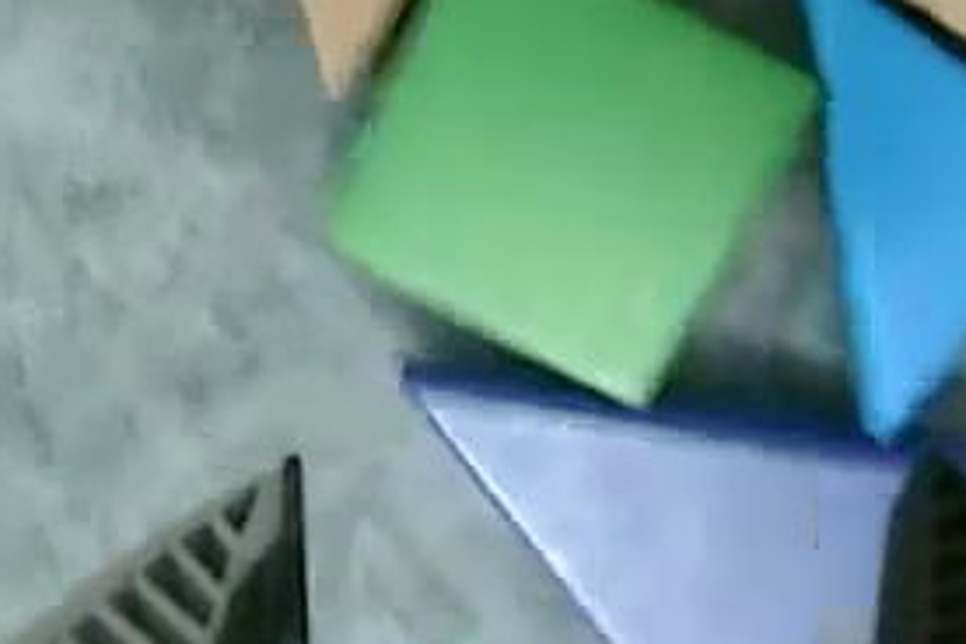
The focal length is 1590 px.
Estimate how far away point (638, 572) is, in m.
0.16
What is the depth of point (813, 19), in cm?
14.1
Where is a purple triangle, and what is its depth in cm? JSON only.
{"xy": [715, 530], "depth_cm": 15.9}
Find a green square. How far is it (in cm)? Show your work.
Position in the image: (575, 155)
Edge pixels: (385, 67), (728, 250)
Size in the image = √((728 − 385)² + (250 − 67)²) = 389 px
Physical size ≈ 3.6 cm
Distance = focal length × physical size ÷ size in the image = 1590 × 3.6 ÷ 389 = 14.7 cm
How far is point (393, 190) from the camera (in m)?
0.14
